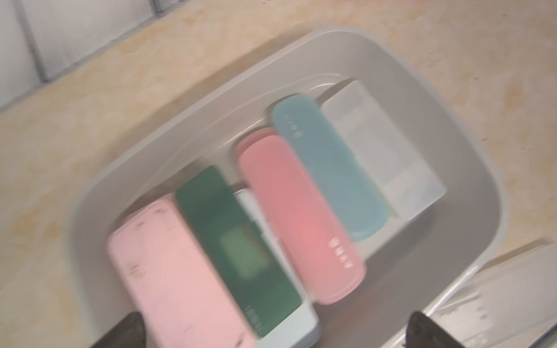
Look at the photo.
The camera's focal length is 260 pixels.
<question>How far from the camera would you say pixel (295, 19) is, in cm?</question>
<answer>About 44.0 centimetres from the camera.</answer>
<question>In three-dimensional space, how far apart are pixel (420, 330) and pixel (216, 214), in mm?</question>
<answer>Just about 269 millimetres.</answer>
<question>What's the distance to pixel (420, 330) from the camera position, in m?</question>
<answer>It's 0.087 metres away.</answer>
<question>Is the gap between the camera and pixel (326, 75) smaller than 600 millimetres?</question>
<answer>yes</answer>
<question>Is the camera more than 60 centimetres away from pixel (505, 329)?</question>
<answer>no</answer>
